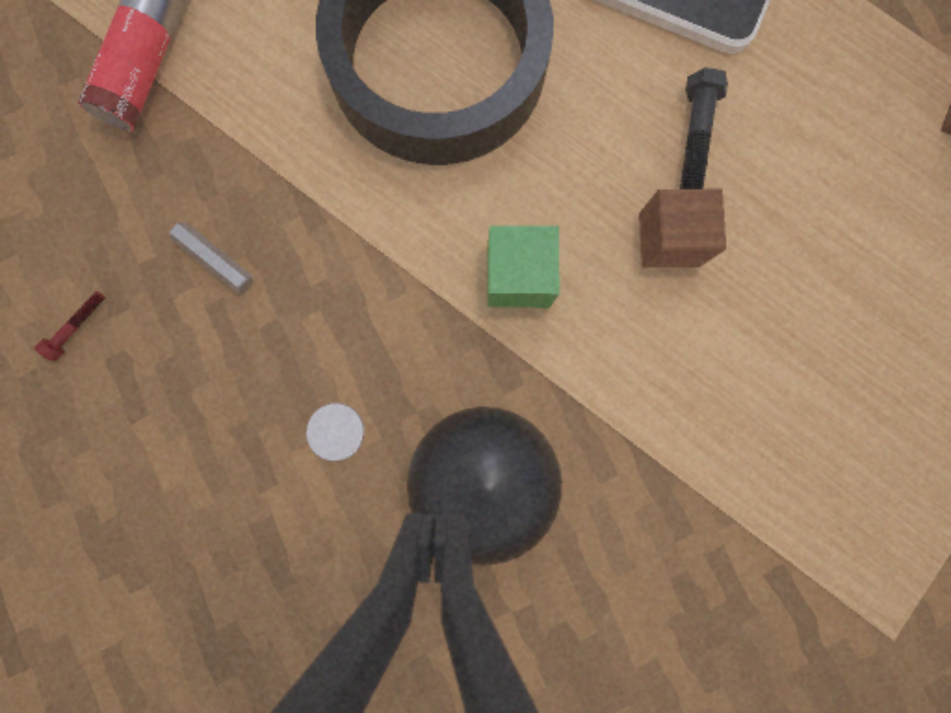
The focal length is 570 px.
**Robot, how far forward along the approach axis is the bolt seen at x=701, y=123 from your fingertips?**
12.7 cm

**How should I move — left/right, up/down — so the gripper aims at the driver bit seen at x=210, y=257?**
10.1 cm to the left; 6.5 cm up

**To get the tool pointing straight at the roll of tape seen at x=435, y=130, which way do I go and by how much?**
0.7 cm to the left; 11.5 cm up

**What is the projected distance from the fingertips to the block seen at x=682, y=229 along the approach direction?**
9.8 cm

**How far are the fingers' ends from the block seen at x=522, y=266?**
11.5 cm

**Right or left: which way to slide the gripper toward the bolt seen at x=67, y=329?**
left

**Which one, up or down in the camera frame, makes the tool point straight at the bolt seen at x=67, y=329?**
up

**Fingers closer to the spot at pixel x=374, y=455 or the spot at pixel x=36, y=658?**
the spot at pixel x=374, y=455

